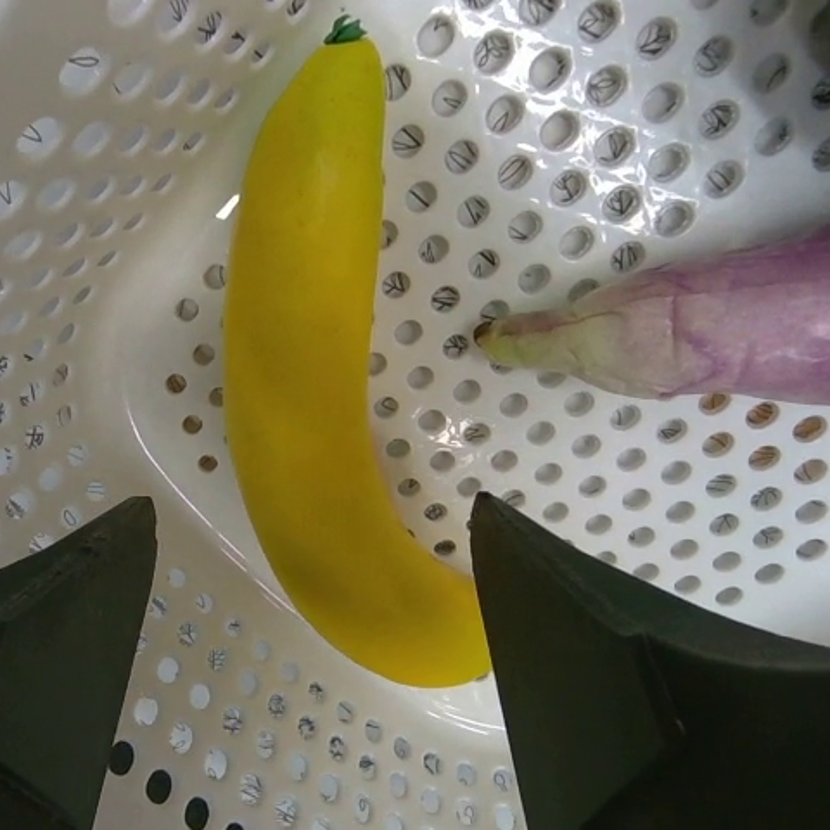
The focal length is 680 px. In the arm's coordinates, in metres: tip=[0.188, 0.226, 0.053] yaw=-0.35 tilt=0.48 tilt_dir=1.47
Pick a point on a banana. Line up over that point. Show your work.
Banana: pixel (389, 606)
Going straight down, the gripper lands at: (312, 509)
Error right in the picture ≈ 0.017 m
Error up in the picture ≈ -0.027 m
Picture right, in the arm's axes = (cos(yaw), sin(yaw)) = (cos(-0.35), sin(-0.35)) = (0.939, -0.343)
Picture up, in the arm's axes = (-sin(yaw), cos(yaw)) = (0.343, 0.939)
Move = error right * picture right + error up * picture up = 0.017 * (0.939, -0.343) + (-0.027) * (0.343, 0.939) = (0.007, -0.031) m
Goal = tip + move = (0.188, 0.226) + (0.007, -0.031) = (0.195, 0.195) m
Distance to move = sqrt(0.007^2 + (-0.031)^2) = 0.032 m
Lined up to begin with (within 0.02 m)? 0.032 >= 0.02, so no
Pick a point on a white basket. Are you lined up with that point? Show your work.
White basket: pixel (4, 263)
Going straight down, the gripper lands at: (312, 509)
Error right in the picture ≈ -0.051 m
Error up in the picture ≈ 0.056 m
Picture right, in the arm's axes = (cos(yaw), sin(yaw)) = (cos(-0.35), sin(-0.35)) = (0.939, -0.343)
Picture up, in the arm's axes = (-sin(yaw), cos(yaw)) = (0.343, 0.939)
Move = error right * picture right + error up * picture up = -0.051 * (0.939, -0.343) + 0.056 * (0.343, 0.939) = (-0.029, 0.070) m
Goal = tip + move = (0.188, 0.226) + (-0.029, 0.070) = (0.159, 0.296) m
Distance to move = sqrt((-0.029)^2 + 0.070^2) = 0.076 m
Lined up (within 0.02 m)? 0.076 >= 0.02, so no
